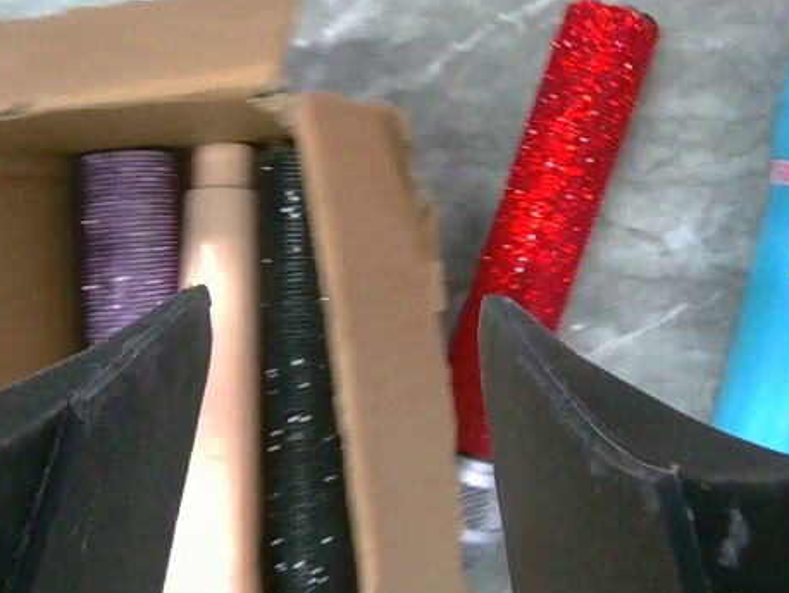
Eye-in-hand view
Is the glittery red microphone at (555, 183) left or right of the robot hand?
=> right
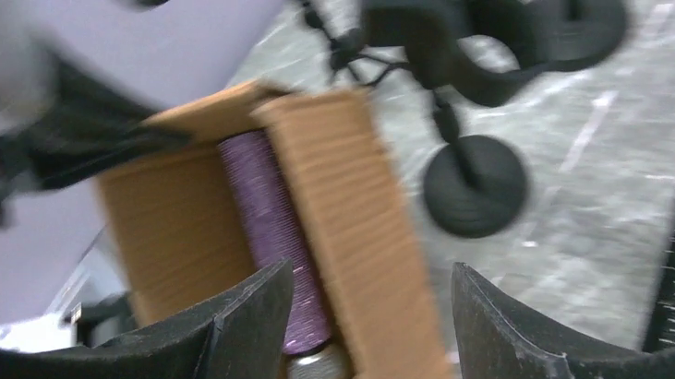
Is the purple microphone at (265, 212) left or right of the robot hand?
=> left
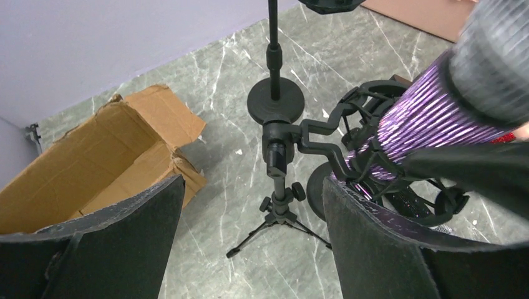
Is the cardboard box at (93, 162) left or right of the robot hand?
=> left
